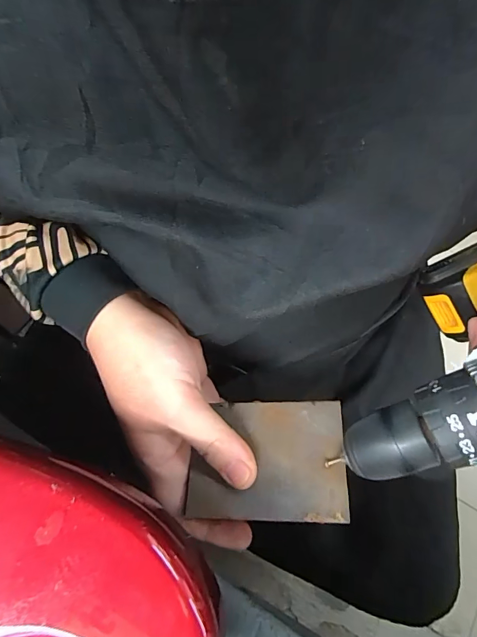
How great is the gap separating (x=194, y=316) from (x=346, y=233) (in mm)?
112

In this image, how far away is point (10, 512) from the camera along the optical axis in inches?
6.95

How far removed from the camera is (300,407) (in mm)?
265

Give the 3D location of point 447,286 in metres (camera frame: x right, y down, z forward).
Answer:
(0.180, -0.028, 0.320)

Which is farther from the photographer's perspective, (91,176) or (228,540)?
(228,540)

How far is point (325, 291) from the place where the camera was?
0.733ft

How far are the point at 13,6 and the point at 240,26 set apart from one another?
0.102 m

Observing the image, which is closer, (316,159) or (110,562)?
(110,562)

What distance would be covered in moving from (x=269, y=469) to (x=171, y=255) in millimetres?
149

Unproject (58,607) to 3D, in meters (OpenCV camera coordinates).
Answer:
(-0.069, 0.112, 0.164)

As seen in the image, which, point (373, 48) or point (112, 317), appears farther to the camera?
point (112, 317)

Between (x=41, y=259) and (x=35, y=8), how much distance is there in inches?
5.91

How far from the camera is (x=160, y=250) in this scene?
251 mm

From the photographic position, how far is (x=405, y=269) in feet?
0.693

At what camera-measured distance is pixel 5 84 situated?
17.3 centimetres

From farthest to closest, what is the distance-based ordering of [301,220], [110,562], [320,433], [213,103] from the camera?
[320,433]
[301,220]
[110,562]
[213,103]

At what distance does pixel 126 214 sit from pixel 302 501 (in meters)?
0.197

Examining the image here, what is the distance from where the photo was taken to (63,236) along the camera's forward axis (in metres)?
0.274

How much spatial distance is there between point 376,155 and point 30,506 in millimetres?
232

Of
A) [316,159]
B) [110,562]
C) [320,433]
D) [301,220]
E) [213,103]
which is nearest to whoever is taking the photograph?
[213,103]

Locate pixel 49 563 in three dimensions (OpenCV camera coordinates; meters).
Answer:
(-0.076, 0.098, 0.169)

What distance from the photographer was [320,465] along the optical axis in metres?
0.246

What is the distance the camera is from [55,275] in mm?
260
